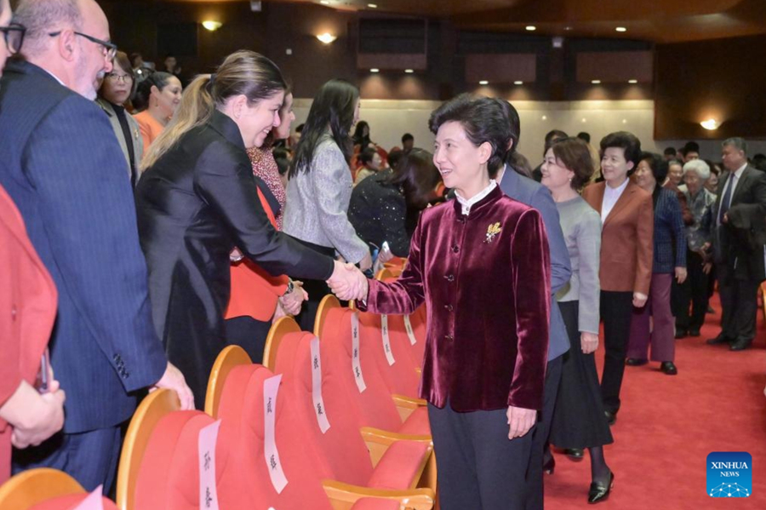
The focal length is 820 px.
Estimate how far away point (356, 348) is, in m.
2.916
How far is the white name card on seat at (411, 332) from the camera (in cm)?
382.0
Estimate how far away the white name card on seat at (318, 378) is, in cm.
248.8
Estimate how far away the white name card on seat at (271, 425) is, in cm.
197.5
